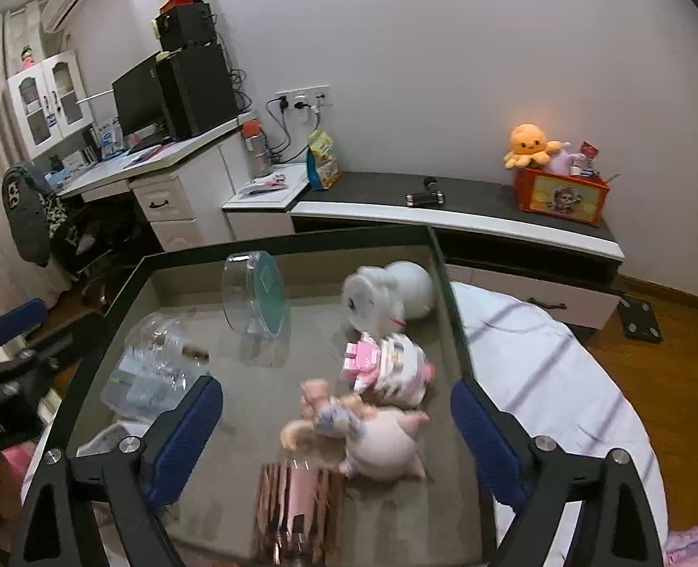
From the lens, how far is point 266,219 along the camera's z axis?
43.46 inches

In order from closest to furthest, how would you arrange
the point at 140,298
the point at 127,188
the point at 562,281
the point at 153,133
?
1. the point at 140,298
2. the point at 562,281
3. the point at 127,188
4. the point at 153,133

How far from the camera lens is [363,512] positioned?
13.9cm

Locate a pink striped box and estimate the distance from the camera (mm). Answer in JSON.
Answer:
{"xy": [296, 511], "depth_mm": 111}

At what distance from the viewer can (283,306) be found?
0.25 metres

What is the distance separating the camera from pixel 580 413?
0.512ft

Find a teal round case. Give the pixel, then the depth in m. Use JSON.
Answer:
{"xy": [258, 294], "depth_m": 0.215}

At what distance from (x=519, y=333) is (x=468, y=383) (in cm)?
14.8

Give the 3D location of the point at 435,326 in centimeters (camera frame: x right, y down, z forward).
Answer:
(6.6, 3.2, 22.7)

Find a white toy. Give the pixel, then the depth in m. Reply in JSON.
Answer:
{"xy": [386, 289], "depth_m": 0.201}

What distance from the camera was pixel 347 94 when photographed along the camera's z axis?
3.452 ft

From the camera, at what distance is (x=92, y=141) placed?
152.5 cm

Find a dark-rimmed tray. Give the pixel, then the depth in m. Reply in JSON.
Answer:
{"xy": [418, 355], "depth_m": 0.185}

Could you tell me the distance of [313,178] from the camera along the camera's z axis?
1.15 metres

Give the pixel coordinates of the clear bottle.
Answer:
[154,349]

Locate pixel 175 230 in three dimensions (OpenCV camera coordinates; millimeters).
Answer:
(-681, -217, 1078)

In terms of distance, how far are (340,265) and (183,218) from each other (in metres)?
1.00

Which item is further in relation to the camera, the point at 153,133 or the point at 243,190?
the point at 153,133

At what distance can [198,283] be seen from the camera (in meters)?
0.28

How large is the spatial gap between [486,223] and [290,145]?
88.4 centimetres

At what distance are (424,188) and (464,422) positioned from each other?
3.572 ft

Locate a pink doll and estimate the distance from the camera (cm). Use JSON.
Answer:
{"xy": [366, 430], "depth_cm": 14.2}
